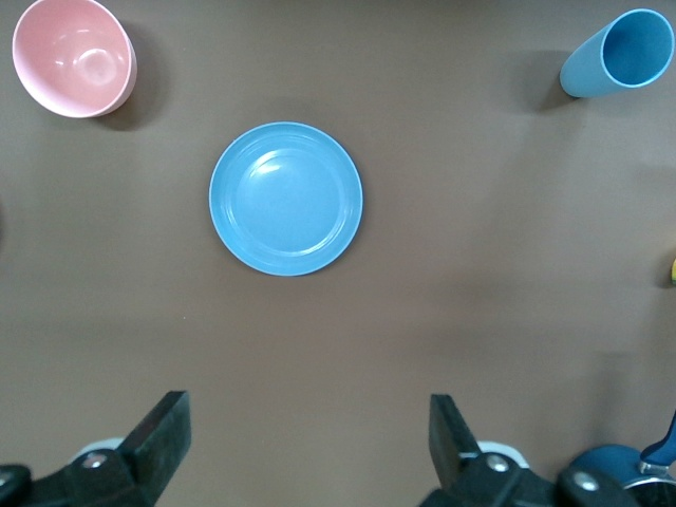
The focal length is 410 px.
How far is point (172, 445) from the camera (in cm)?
13.4
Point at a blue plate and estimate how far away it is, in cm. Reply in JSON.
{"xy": [285, 190], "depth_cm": 54.8}
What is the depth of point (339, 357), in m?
0.587
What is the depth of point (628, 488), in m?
0.536
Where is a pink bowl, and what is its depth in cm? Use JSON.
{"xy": [74, 57], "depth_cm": 51.1}
